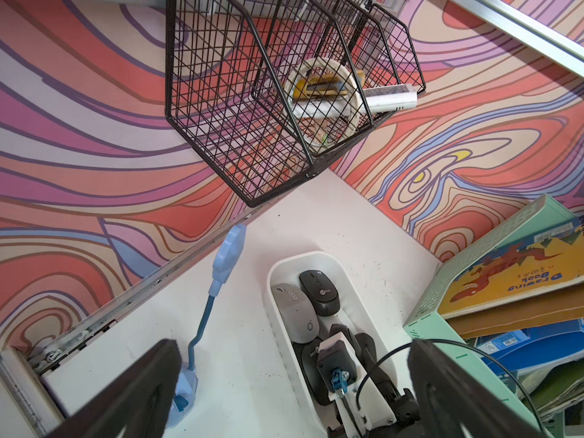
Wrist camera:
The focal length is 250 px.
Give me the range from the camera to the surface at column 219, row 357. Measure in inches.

15

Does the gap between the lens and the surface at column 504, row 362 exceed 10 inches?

Yes.

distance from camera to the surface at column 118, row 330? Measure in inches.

14

